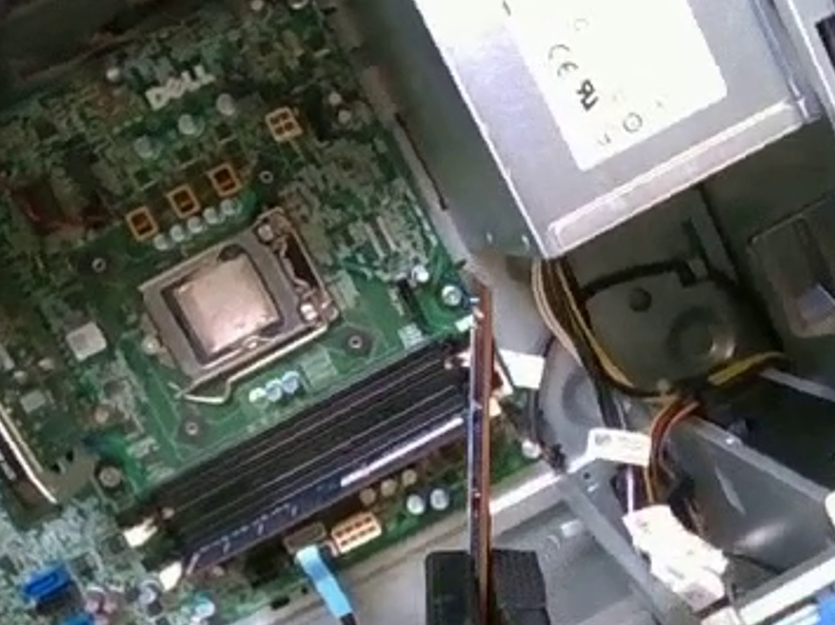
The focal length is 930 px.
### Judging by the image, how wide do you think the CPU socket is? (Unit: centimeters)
about 6.6 cm

